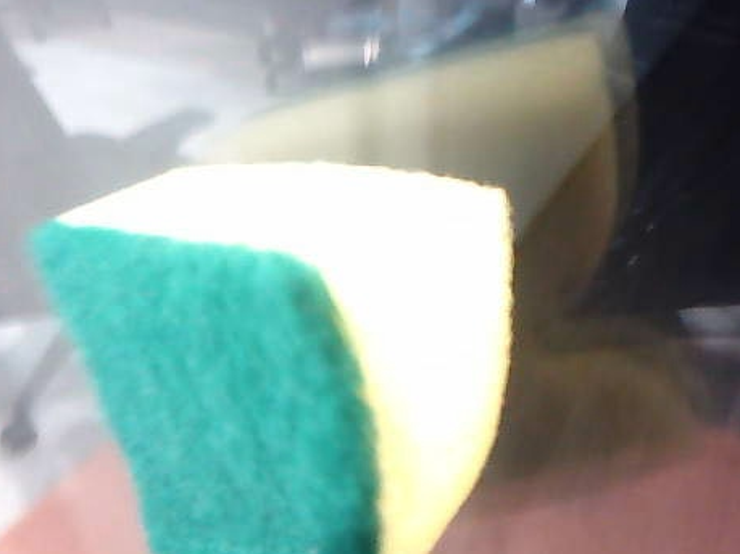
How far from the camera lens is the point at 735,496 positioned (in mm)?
634

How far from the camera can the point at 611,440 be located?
69.1cm

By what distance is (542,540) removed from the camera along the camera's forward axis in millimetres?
606

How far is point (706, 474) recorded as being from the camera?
655mm

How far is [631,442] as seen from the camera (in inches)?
27.09

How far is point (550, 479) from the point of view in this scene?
65.6cm

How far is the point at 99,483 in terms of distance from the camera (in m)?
0.666

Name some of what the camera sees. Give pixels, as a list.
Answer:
- sponge [310,382]
